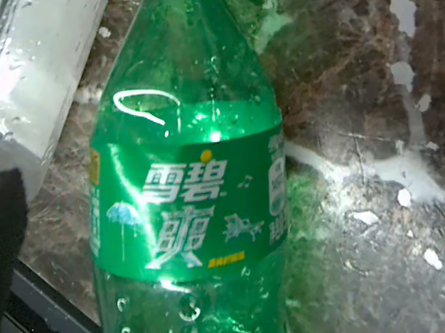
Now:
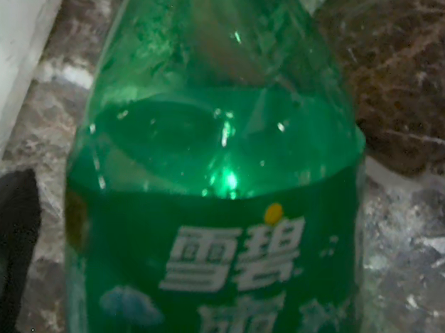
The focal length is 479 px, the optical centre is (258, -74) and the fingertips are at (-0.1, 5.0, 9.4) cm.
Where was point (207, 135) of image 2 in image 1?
[171, 110]
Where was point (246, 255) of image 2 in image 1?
[189, 180]
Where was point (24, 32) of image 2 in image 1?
[67, 62]
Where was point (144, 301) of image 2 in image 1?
[131, 210]
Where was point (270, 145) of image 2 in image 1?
[208, 115]
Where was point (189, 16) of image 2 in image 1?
[164, 41]
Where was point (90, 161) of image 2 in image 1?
[102, 129]
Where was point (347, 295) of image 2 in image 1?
[262, 218]
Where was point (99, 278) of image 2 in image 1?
[106, 200]
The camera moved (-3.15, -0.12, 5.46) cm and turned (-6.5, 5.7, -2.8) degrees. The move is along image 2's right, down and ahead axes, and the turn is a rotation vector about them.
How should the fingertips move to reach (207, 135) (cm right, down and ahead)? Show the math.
Match in image 1: (171, 110)
Lens distortion: small
With the camera's turn undone = (171, 110) rotated by (6.5, -5.7, 2.8) degrees = (117, 48)
Parallax in x = 117 - 207 = -90 px
Pixels from centre = 117 - 258 = -141 px
Depth = (focal length · move right - pixels from centre · move ahead) / parallax = (479 · (-3.15) - (-141) · 5.46) / (-90) = (-1508.85 - (-769.86)) / (-90) = -738.99 / (-90) = 8.2 cm
Right of the camera ≈ -0.9 cm
Down from the camera ≈ 3.4 cm
Offset = (right, down, depth) - fingertips = (-0.9, 3.4, 8.2) - (-0.1, 5.0, 9.4) = (-0.8, -1.6, -1.2) cm
Would closing now pinch that exact spot? no
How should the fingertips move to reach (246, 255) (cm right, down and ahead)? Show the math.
Match in image 1: (189, 180)
Lens distortion: small
With the camera's turn undone = (189, 180) rotated by (6.5, -5.7, 2.8) degrees = (134, 114)
Parallax in y = 114 - 255 = -141 px
Pixels from centre = 114 - (-74) = 188 px
Depth = (focal length · move down - pixels from centre · move ahead) / parallax = (479 · (-0.12) - 188 · 5.46) / (-141) = (-57.48 - 1026.48) / (-141) = -1083.96 / (-141) = 7.7 cm
Right of the camera ≈ -0.2 cm
Down from the camera ≈ 5.0 cm
Offset = (right, down, depth) - fingertips = (-0.2, 5.0, 7.7) - (-0.1, 5.0, 9.4) = (-0.1, 0.0, -1.7) cm
Would closing now pinch that exact spot? yes
